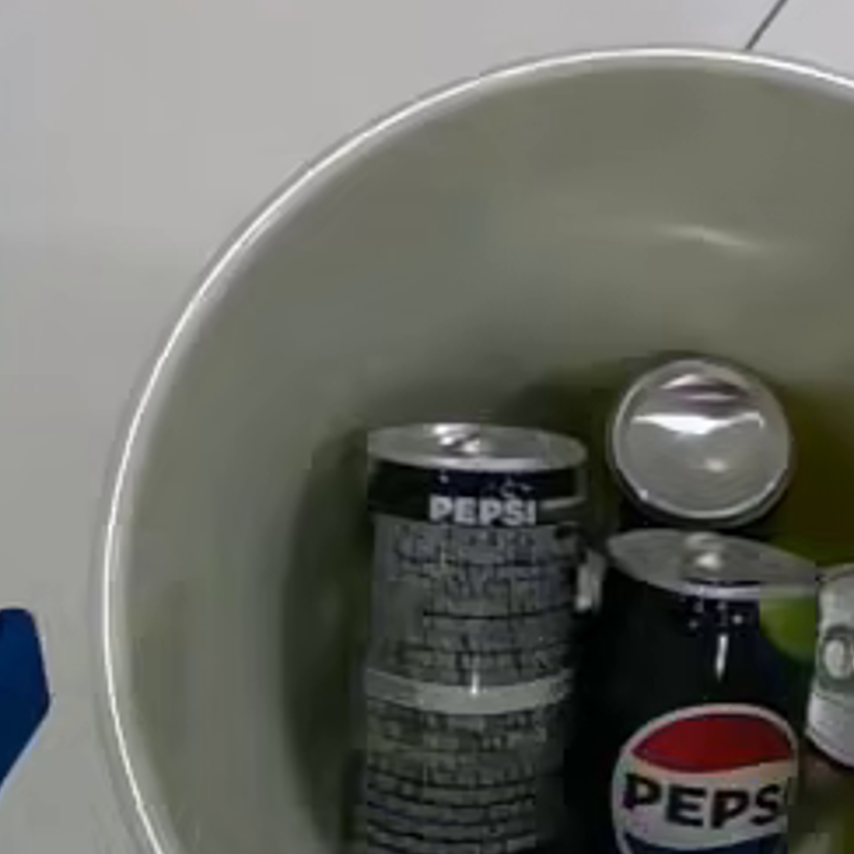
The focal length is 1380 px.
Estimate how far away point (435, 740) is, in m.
0.309
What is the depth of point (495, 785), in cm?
30.9
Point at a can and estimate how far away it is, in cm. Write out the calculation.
Position in the image: (701, 439)
Edges: (606, 434), (791, 451)
Apparent size = √((791 - 606)² + (451 - 434)²) = 186 px
True size ≈ 4.8 cm
Depth = focal length · true size / apparent size = 1380 · 4.8 / 186 = 35.6 cm
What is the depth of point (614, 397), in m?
0.378
